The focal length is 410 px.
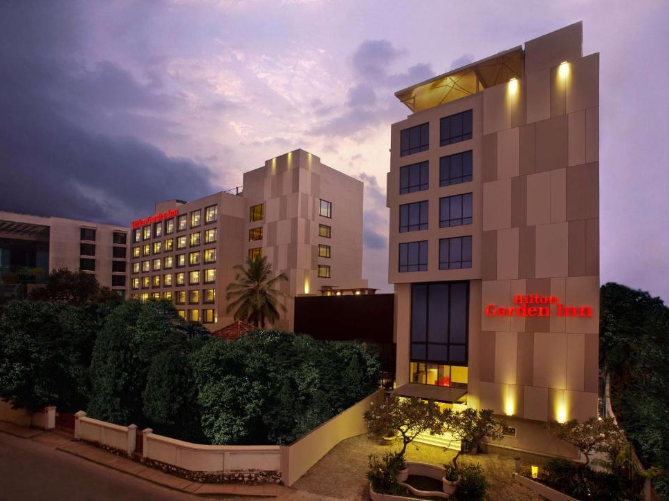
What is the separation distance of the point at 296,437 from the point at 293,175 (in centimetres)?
3611

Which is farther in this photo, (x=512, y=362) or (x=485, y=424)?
(x=512, y=362)

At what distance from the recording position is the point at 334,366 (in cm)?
3130

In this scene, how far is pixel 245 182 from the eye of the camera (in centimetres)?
6218

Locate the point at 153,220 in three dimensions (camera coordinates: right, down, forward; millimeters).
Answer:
(-33453, -5495, 75404)

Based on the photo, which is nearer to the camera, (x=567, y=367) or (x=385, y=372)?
(x=567, y=367)

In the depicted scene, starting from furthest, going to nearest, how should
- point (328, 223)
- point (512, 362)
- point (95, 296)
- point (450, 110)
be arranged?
point (95, 296), point (328, 223), point (450, 110), point (512, 362)

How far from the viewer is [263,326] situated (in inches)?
1951

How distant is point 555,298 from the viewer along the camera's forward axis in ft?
88.7

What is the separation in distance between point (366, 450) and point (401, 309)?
12.0 meters

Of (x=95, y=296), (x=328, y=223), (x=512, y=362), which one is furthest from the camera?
(x=95, y=296)

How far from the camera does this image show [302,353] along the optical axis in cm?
3056

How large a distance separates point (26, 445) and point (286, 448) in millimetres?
17201

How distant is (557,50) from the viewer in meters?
28.6

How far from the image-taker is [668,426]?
26.2 metres

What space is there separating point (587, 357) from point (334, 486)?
57.3ft

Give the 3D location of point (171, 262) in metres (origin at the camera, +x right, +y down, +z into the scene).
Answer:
(-28.30, 2.06, 70.85)

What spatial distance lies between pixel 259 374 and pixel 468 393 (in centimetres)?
1581

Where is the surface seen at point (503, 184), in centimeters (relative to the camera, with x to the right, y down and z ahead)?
(1243, -489, 3003)

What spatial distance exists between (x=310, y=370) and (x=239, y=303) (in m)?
27.5

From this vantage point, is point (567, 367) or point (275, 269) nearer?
point (567, 367)

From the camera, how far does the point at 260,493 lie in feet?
64.9

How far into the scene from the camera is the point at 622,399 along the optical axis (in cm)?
3577
